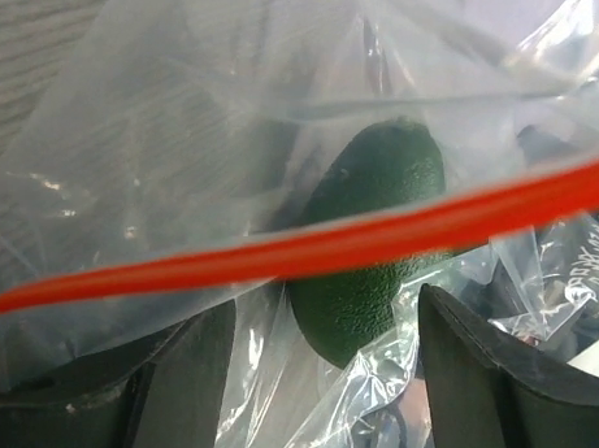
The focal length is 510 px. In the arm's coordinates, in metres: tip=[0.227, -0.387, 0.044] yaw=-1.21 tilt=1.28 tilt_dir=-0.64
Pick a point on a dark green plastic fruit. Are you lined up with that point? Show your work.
Dark green plastic fruit: pixel (390, 166)
Going straight down, the gripper lands at: (232, 275)
Error right in the picture ≈ 0.029 m
Error up in the picture ≈ 0.032 m
Picture right, in the arm's axes = (cos(yaw), sin(yaw)) = (cos(-1.21), sin(-1.21)) = (0.353, -0.936)
Picture up, in the arm's axes = (-sin(yaw), cos(yaw)) = (0.936, 0.353)
Move = error right * picture right + error up * picture up = 0.029 * (0.353, -0.936) + 0.032 * (0.936, 0.353) = (0.040, -0.016) m
Goal = tip + move = (0.227, -0.387) + (0.040, -0.016) = (0.267, -0.403) m
Distance to move = sqrt(0.040^2 + (-0.016)^2) = 0.043 m
Lined up (within 0.02 m)? 0.043 >= 0.02, so no
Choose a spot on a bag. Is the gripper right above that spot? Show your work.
Bag: pixel (251, 43)
Going straight down, the gripper lands at: (232, 275)
Error right in the picture ≈ 0.013 m
Error up in the picture ≈ 0.068 m
Picture right, in the arm's axes = (cos(yaw), sin(yaw)) = (cos(-1.21), sin(-1.21)) = (0.353, -0.936)
Picture up, in the arm's axes = (-sin(yaw), cos(yaw)) = (0.936, 0.353)
Move = error right * picture right + error up * picture up = 0.013 * (0.353, -0.936) + 0.068 * (0.936, 0.353) = (0.068, 0.012) m
Goal = tip + move = (0.227, -0.387) + (0.068, 0.012) = (0.295, -0.375) m
Distance to move = sqrt(0.068^2 + 0.012^2) = 0.069 m
Lined up (within 0.02 m)? 0.069 >= 0.02, so no
